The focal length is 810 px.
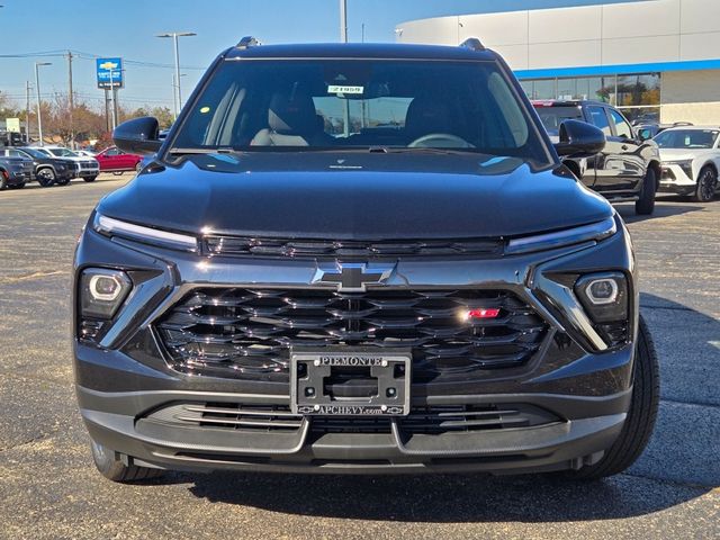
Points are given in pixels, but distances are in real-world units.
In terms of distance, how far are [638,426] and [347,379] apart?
1.21m

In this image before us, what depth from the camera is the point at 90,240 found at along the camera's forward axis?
8.81 ft

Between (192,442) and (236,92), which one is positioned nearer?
(192,442)

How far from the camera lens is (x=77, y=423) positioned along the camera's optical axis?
399cm

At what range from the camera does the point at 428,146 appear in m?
3.74

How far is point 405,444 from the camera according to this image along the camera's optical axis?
2.47 metres

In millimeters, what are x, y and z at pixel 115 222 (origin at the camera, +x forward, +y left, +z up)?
(2686, 806, 158)

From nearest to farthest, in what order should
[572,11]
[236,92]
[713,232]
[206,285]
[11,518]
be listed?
1. [206,285]
2. [11,518]
3. [236,92]
4. [713,232]
5. [572,11]

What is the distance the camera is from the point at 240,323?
8.21ft

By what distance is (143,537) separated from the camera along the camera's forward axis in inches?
111

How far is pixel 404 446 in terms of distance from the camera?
2.46 meters

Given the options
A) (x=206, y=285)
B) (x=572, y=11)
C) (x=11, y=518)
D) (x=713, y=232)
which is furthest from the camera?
(x=572, y=11)

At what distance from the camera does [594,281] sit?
2.56 metres

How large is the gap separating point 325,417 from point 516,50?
36462mm

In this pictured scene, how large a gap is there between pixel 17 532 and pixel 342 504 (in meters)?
1.15

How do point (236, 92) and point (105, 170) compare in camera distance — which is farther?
point (105, 170)

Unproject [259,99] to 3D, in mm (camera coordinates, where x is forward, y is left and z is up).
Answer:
(4023, 497, 842)

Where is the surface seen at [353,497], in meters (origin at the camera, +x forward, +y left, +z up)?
(3.11, 0.02, -0.87)

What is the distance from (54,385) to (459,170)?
281cm

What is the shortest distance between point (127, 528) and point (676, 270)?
712cm

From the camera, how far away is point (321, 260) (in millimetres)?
2465

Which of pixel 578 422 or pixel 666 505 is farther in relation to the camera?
pixel 666 505

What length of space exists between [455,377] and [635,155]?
1144cm
